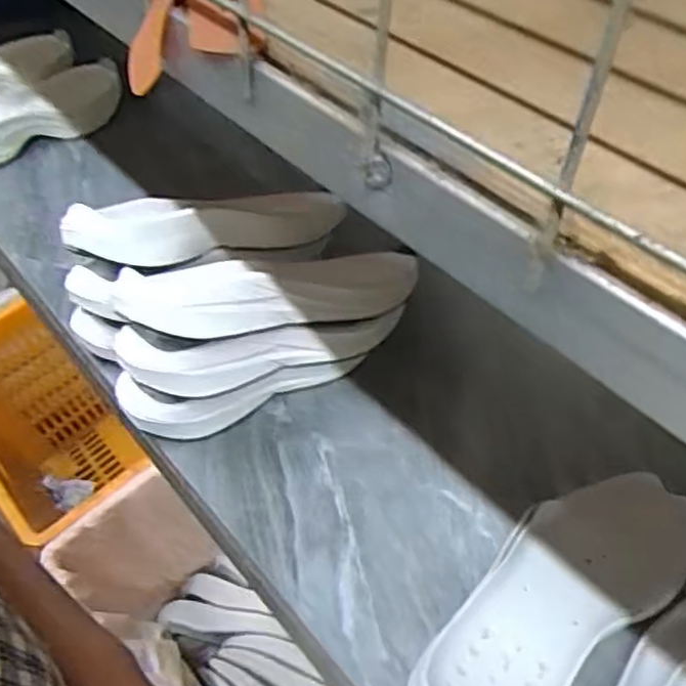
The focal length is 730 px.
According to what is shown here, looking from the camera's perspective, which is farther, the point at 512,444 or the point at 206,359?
the point at 512,444

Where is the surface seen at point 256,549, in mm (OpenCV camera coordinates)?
(-66, 157, 550)

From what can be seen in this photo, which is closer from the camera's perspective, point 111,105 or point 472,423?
point 472,423

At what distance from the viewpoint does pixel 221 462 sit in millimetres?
609

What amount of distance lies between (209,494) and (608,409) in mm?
352

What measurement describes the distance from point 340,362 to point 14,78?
0.690 m

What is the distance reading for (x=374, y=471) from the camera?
60.7 centimetres

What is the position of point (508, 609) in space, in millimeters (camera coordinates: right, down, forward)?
(112, 182, 492)

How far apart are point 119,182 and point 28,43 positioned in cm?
36.6

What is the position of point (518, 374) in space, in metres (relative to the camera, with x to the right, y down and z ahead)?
(0.162, 0.029, 0.676)

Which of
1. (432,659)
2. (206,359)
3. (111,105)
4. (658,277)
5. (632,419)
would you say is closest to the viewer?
(658,277)

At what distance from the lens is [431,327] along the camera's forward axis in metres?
0.695

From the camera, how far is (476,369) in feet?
2.268

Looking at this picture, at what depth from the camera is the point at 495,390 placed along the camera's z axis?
27.06 inches

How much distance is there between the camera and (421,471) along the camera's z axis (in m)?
0.605

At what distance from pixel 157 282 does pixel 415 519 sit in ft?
0.893

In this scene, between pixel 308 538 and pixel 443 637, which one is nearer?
pixel 443 637

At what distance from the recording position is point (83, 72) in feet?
3.366

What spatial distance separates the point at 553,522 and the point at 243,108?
15.85 inches

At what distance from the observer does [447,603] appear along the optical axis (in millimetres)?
528

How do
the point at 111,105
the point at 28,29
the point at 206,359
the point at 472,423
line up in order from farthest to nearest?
the point at 28,29
the point at 111,105
the point at 472,423
the point at 206,359

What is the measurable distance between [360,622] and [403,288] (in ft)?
0.914

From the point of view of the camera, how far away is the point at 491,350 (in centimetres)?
68.2
